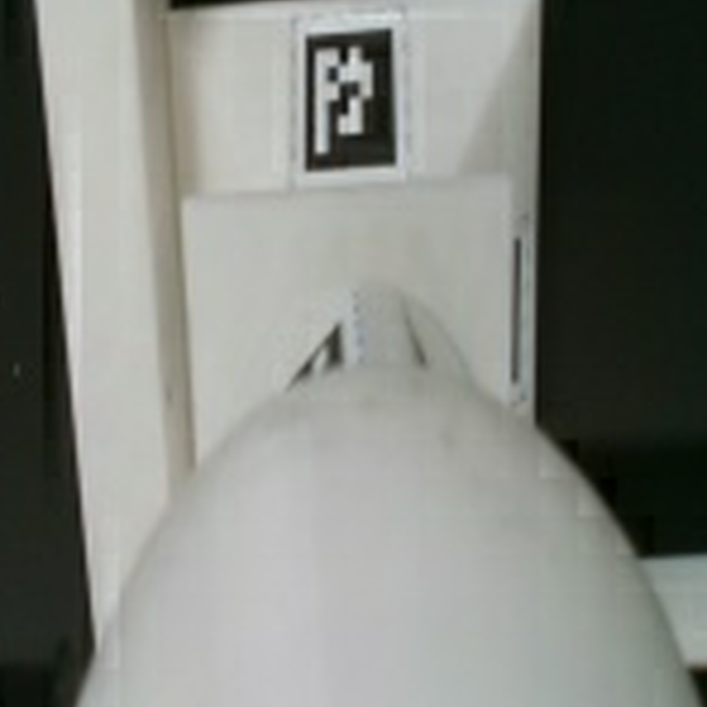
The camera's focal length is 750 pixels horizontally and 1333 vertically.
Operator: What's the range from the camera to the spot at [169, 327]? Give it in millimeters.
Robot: 172 millimeters.
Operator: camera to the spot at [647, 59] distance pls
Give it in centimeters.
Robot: 18.3 centimeters.
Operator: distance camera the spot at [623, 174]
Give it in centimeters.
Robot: 18.8 centimeters.
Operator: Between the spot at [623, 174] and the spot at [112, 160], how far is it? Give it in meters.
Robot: 0.121 meters.
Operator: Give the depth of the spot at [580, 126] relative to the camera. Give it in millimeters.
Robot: 186 millimeters.
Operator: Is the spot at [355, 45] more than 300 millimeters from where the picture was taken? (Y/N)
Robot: N.
